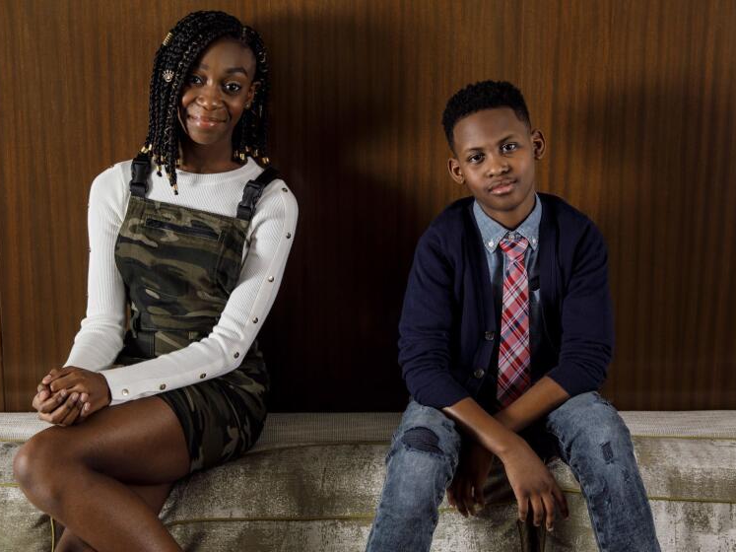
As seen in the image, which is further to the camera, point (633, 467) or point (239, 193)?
point (239, 193)

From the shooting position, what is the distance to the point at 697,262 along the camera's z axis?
78.7 inches

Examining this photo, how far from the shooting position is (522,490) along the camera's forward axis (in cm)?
141

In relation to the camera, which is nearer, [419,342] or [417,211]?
[419,342]

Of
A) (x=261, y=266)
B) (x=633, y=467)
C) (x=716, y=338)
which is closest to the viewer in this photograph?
(x=633, y=467)

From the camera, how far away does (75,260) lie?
2.00m

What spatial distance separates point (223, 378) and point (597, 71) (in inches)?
44.2

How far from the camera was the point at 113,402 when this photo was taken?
1.52m

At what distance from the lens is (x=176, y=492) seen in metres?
1.62

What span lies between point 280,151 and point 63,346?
75cm

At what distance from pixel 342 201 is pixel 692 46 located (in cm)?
90

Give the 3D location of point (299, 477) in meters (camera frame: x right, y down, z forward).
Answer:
(-0.14, 0.42, 1.66)

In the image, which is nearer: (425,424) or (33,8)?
(425,424)

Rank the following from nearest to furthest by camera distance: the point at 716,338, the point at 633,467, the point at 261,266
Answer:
the point at 633,467 < the point at 261,266 < the point at 716,338

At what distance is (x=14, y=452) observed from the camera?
170 cm

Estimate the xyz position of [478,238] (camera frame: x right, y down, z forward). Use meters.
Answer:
(0.23, -0.08, 1.68)

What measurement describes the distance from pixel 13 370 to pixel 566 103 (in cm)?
153

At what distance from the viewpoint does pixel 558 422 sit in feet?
5.07

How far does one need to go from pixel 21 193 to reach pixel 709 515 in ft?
5.61

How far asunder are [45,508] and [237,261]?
605mm

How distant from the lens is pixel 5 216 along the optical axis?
1.97m

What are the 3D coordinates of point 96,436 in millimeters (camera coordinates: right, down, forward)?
(-491, 289, 1444)

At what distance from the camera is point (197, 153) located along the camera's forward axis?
1.77m
